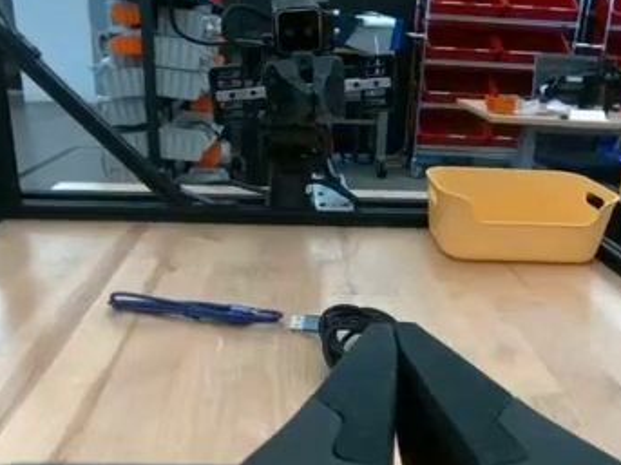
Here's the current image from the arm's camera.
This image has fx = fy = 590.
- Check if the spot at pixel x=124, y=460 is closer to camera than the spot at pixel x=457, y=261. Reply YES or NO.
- YES.
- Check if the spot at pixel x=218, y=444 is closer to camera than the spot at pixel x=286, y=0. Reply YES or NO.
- YES.
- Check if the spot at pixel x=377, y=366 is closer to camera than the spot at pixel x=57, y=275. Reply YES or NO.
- YES.
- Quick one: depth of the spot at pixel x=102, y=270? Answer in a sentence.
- I'd estimate 593 millimetres.
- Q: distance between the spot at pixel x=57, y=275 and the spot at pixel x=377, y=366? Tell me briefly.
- Estimated: 555 millimetres.
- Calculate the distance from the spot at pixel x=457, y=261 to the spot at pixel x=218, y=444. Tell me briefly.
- ~378 millimetres
